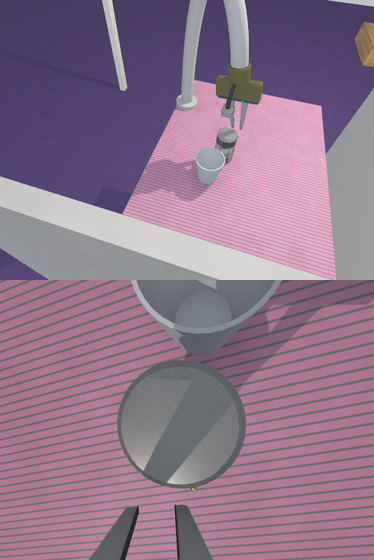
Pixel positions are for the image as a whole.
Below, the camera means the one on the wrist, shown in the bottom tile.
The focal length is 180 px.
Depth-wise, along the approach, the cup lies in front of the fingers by 10.0 centimeters.
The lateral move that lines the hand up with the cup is 4.3 centimeters right.
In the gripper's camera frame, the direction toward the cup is up.
